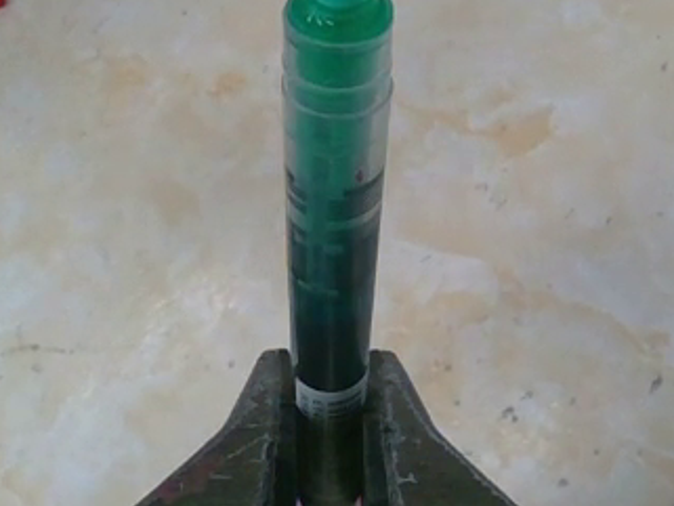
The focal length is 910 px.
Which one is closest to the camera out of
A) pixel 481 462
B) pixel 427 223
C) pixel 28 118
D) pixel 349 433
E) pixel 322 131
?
pixel 322 131

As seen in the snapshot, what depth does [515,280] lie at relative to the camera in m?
0.27

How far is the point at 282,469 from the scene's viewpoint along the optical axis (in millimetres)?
95

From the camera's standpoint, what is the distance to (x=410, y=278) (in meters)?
0.29

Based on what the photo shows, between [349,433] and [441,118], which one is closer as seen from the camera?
[349,433]

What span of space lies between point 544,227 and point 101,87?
18.6 cm

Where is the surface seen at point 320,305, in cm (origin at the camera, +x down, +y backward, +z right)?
(0.6, -10.1, -0.2)

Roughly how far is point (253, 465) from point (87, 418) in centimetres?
23.3

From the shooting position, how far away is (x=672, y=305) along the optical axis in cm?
25.4

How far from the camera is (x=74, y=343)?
32.6cm

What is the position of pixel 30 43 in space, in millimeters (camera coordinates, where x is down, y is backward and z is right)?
(-88, -381, -127)

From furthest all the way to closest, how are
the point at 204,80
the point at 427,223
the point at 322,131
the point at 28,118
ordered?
the point at 28,118
the point at 204,80
the point at 427,223
the point at 322,131

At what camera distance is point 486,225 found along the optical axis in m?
0.28

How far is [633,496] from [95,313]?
191 mm

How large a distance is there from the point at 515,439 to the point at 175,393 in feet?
0.38

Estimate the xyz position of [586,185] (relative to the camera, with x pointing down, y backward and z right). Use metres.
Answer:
(-0.020, -0.274, 0.076)

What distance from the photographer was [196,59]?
346 mm

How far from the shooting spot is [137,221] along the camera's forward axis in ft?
1.09

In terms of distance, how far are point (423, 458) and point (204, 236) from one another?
0.754 feet

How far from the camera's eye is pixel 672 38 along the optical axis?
10.96 inches

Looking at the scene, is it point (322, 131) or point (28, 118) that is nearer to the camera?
point (322, 131)

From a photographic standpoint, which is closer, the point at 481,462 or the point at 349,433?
the point at 349,433

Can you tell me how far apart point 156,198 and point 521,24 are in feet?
0.47
